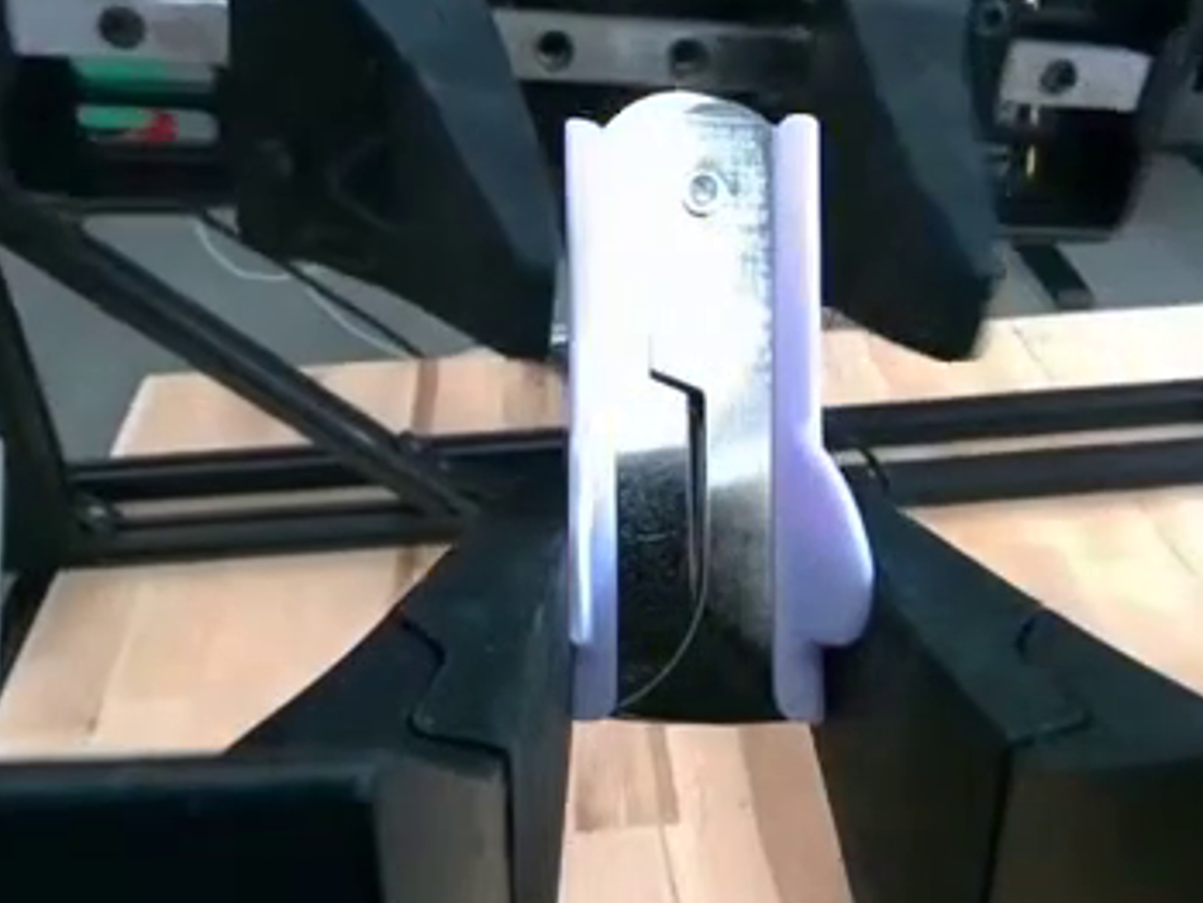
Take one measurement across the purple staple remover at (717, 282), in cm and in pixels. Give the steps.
Real span ≈ 4.6 cm
Edge pixels: (716, 101), (720, 618)
Span in the image = √((720 − 716)² + (618 − 101)²) = 517 px
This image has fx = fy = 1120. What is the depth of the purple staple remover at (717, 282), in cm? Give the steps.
Depth = focal length × real span ÷ span in the image = 1120 × 4.6 ÷ 517 = 10.0 cm
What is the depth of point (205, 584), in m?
0.594
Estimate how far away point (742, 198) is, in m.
0.101
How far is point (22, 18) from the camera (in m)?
0.156
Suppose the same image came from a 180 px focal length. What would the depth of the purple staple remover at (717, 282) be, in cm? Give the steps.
Depth = focal length × real span ÷ span in the image = 180 × 4.6 ÷ 517 = 1.6 cm
